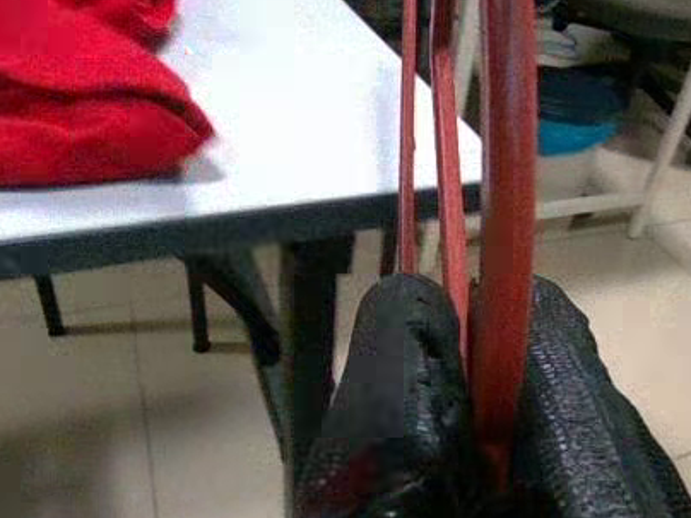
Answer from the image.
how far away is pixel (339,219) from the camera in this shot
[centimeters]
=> Roughly 27 centimeters.
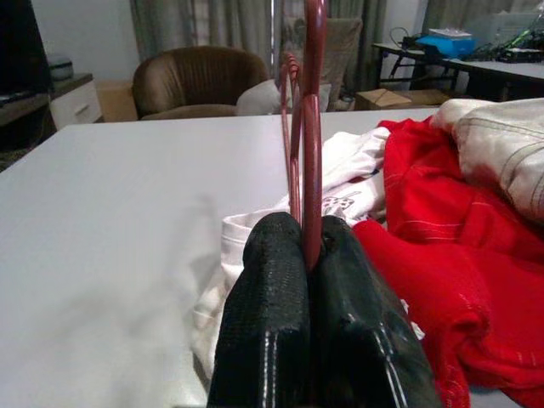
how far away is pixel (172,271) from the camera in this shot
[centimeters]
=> Roughly 30 centimeters.
